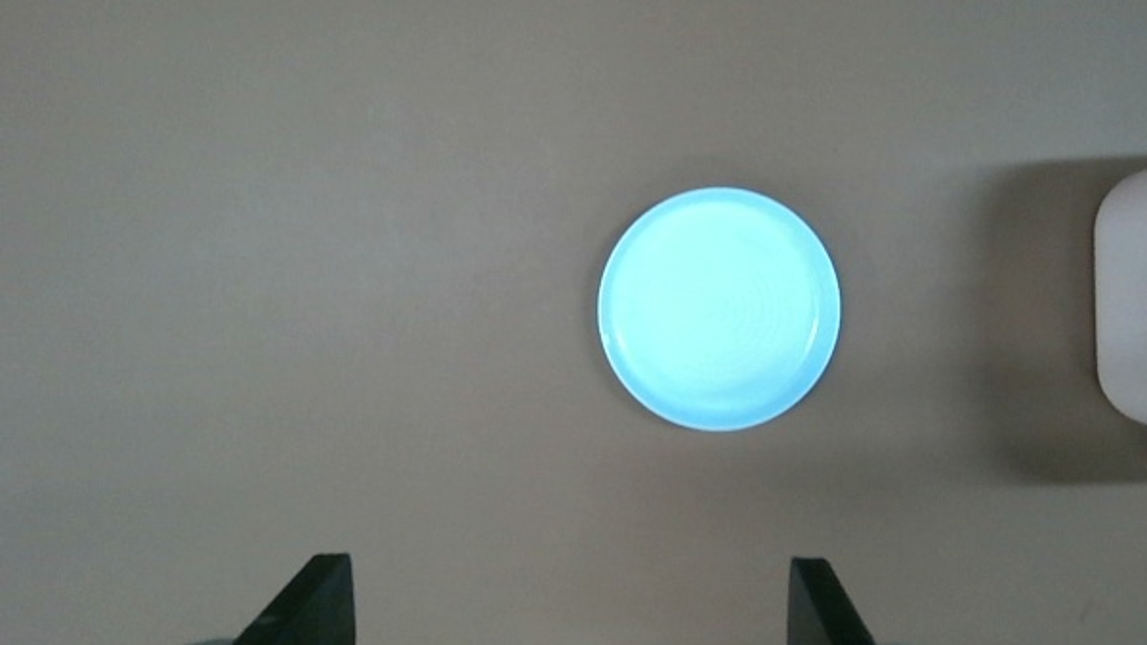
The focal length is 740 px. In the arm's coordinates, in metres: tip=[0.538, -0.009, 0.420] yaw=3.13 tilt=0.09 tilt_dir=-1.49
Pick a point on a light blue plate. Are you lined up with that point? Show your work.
Light blue plate: at (718, 296)
Spot straight below the gripper: (610, 397)
Error right in the image: about 0.087 m
Error up in the image: about 0.079 m
Image right, in the arm's axes = (cos(yaw), sin(yaw)) = (cos(3.13), sin(3.13)) = (-1.000, 0.012)
Image up, in the arm's axes = (-sin(yaw), cos(yaw)) = (-0.012, -1.000)
Move = error right * image right + error up * image up = 0.087 * (-1.000, 0.012) + 0.079 * (-0.012, -1.000) = (-0.088, -0.078) m
Target = tip + move = (0.538, -0.009) + (-0.088, -0.078) = (0.450, -0.087) m
Distance to move = sqrt((-0.088)^2 + (-0.078)^2) = 0.118 m
Lined up (within 0.02 m)? 0.118 >= 0.02, so no
